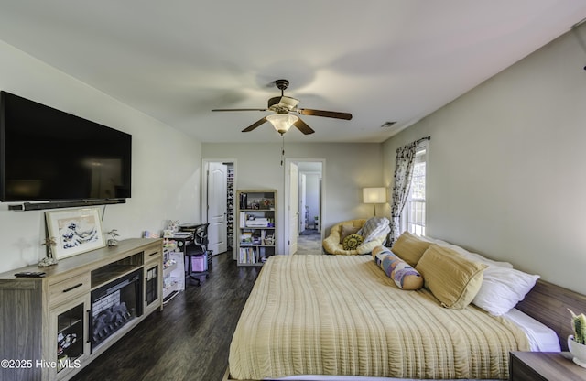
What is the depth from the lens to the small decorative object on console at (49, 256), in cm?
207.8
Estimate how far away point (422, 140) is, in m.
3.631
